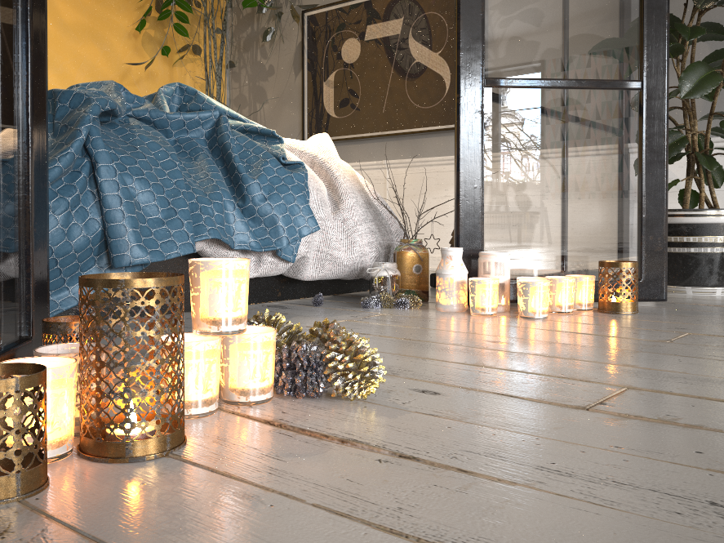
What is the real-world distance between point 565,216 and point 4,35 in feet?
5.31

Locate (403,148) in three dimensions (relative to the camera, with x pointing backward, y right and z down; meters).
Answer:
(-3.92, 0.23, -0.67)

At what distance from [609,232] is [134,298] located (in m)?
1.37

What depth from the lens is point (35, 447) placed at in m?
0.71

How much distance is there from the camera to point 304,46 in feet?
14.1

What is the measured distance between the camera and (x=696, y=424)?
0.89 metres

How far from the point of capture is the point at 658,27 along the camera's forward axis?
2126 millimetres

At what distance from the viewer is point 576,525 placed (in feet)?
1.95

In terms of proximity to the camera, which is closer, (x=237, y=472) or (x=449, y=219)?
(x=237, y=472)

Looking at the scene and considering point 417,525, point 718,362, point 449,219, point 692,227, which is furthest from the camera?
point 449,219

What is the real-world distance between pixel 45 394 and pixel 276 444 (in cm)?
25

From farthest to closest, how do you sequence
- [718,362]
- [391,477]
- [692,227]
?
[692,227] → [718,362] → [391,477]

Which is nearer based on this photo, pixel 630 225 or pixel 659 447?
pixel 659 447

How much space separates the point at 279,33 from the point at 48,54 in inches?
54.2

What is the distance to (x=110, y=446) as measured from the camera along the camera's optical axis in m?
0.74

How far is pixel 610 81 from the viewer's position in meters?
2.13

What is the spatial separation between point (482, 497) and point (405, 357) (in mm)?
678

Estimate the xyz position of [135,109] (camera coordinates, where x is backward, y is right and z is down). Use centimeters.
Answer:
(-202, -64, -46)

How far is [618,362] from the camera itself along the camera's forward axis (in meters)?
1.28

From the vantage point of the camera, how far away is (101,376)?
82cm

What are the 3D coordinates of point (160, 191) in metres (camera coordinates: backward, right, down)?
(-1.76, -0.49, -0.20)

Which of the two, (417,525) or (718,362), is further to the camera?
(718,362)

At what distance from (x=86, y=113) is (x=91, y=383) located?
3.36 feet
